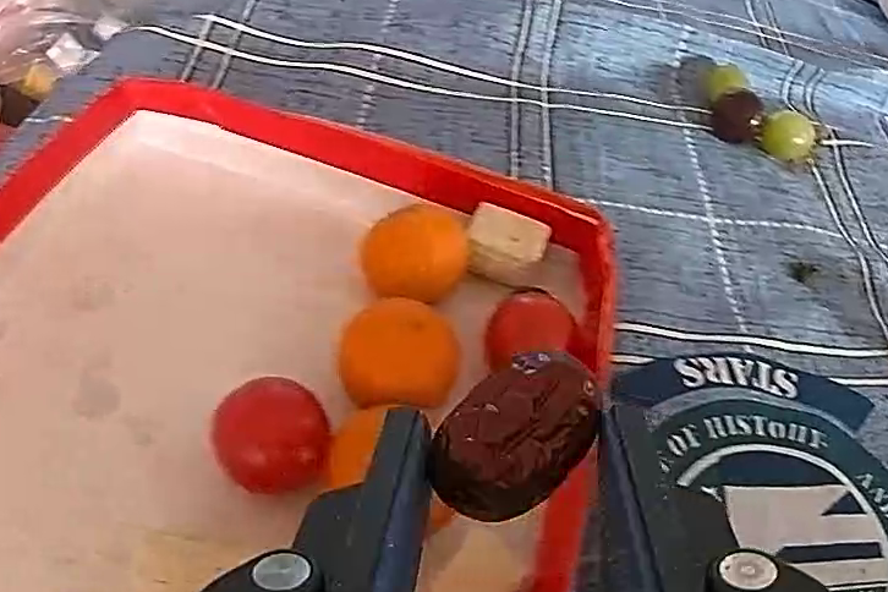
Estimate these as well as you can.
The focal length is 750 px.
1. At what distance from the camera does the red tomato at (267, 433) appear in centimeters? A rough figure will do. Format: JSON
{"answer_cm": 17}
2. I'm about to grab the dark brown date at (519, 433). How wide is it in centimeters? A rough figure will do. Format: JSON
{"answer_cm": 2}
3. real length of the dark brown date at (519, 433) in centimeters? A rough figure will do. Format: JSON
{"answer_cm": 3}
